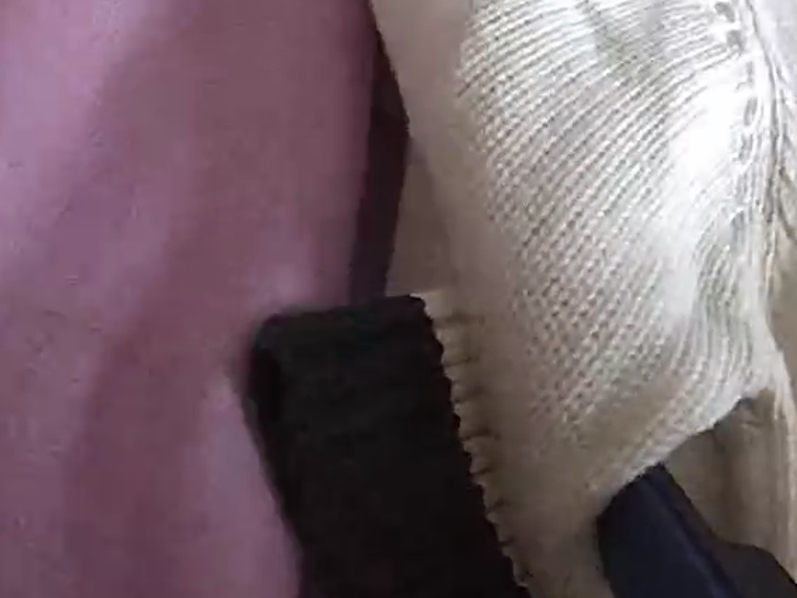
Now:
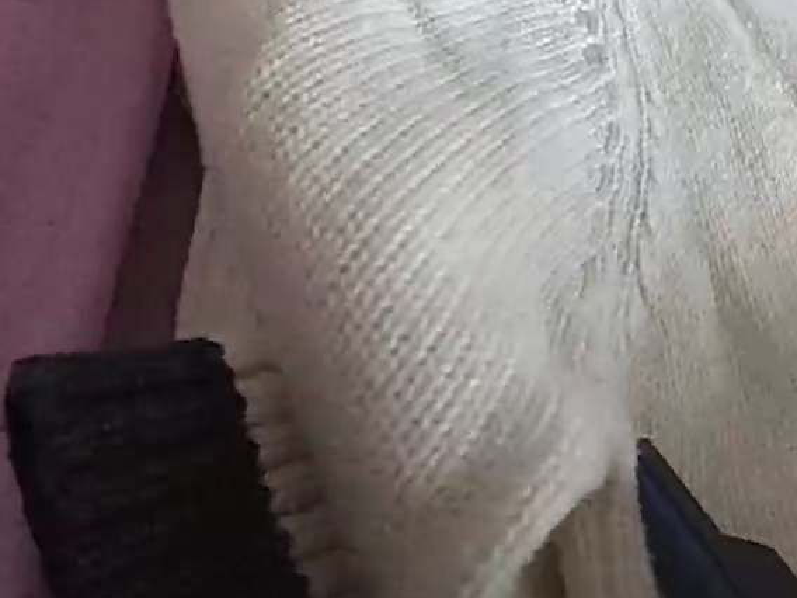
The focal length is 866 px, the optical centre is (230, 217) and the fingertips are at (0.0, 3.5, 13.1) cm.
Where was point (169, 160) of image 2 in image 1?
[376, 139]
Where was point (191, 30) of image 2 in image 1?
[394, 24]
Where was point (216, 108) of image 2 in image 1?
[423, 97]
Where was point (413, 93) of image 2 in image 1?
[584, 84]
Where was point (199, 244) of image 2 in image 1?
[406, 214]
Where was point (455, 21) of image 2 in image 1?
[616, 14]
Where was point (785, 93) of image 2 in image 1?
out of view
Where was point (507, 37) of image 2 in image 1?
[659, 25]
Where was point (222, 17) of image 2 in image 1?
[424, 15]
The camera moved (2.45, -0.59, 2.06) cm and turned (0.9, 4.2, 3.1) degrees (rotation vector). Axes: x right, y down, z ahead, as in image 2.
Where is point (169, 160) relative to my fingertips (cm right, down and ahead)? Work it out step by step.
In image 1: (376, 139)
Lens distortion: small
Without the rotation = (376, 139) rotated by (-0.9, -4.2, -3.1) degrees = (307, 147)
Shift in x = 307 - 169 = 138 px
Pixels from centre = 307 - 230 = 77 px
Depth = (focal length * move right - pixels from centre * move ahead) / shift = (866 * 2.45 - 77 * 2.06) / 138 = (2121.7 - 158.62) / 138 = 1963.08 / 138 = 14.2 cm
Right of the camera = (x - centre x) * depth / focal length = (169 - 230) * 14.2 / 866 = -1.0 cm
Down from the camera = (y - centre y) * depth / focal length = (160 - 217) * 14.2 / 866 = -0.9 cm
From the fingertips = (right, down, depth) - fingertips = (-1.0, -0.9, 14.2) - (0.0, 3.5, 13.1) = (-1.0, -4.4, 1.1) cm
Would closing now pinch that exact spot? no
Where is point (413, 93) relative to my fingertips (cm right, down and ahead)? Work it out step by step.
In image 1: (584, 84)
Lens distortion: too large to triangulate
Depth by eye: about 11.2 cm
Right of the camera = (x - centre x) * depth / focal length = (413 - 230) * 11.2 / 866 = 2.4 cm
Down from the camera = (y - centre y) * depth / focal length = (93 - 217) * 11.2 / 866 = -1.6 cm
From the fingertips = (right, down, depth) - fingertips = (2.4, -1.6, 11.2) - (0.0, 3.5, 13.1) = (2.4, -5.1, -1.9) cm
Would closing now pinch that exact spot? no
